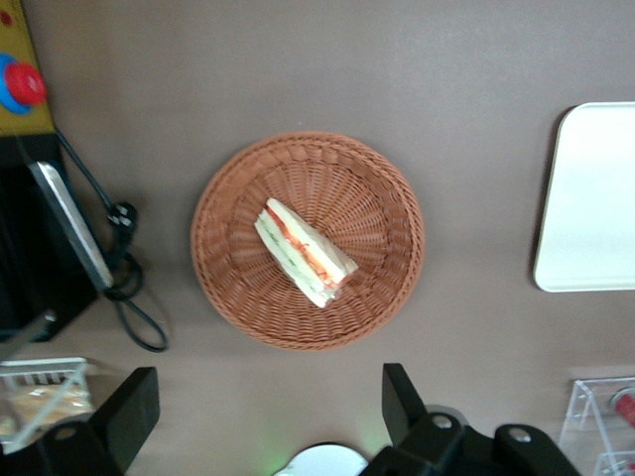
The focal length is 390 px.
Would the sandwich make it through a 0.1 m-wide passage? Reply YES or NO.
YES
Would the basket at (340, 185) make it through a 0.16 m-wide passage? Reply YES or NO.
NO
